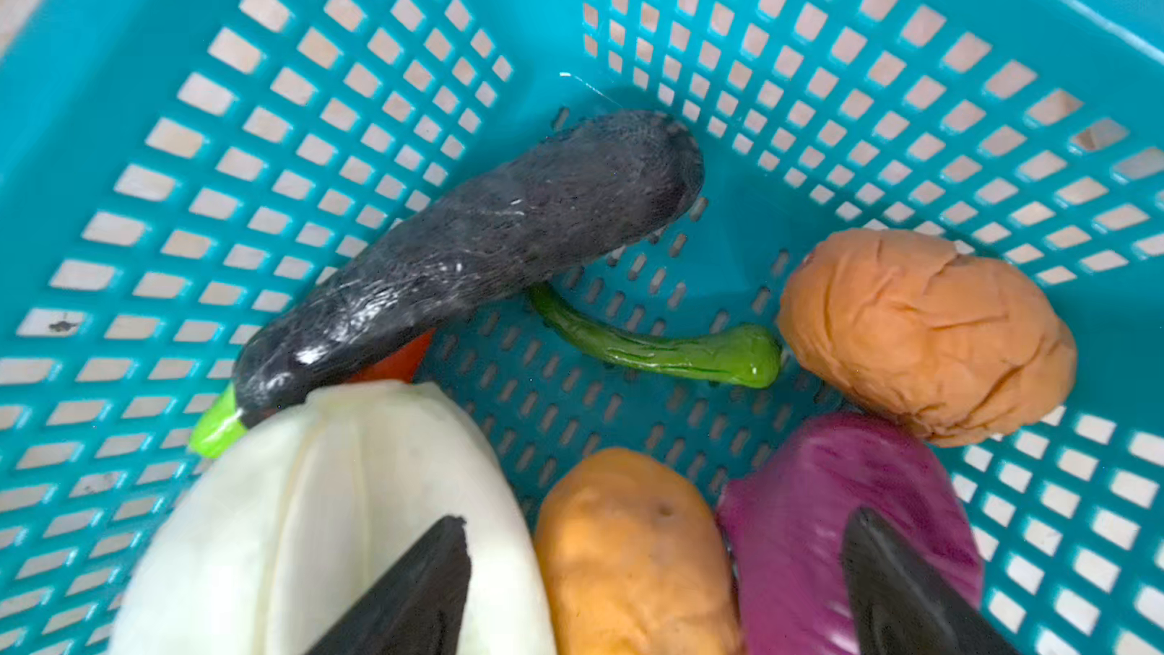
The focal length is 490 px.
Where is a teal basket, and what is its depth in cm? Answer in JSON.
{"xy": [176, 117], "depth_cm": 9.8}
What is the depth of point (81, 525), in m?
0.127
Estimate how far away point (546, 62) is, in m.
0.183
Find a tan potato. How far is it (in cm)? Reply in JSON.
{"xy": [927, 328], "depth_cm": 12.4}
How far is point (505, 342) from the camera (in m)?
0.182
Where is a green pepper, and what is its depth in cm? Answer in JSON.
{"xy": [734, 355], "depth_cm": 16.5}
